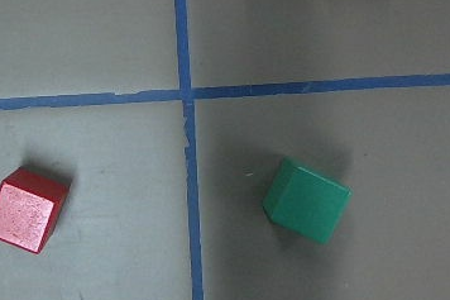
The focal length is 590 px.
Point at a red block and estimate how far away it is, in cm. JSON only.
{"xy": [29, 200], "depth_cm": 47.2}
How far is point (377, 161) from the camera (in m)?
0.51
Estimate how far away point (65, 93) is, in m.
0.51
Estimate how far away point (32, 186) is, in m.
0.48
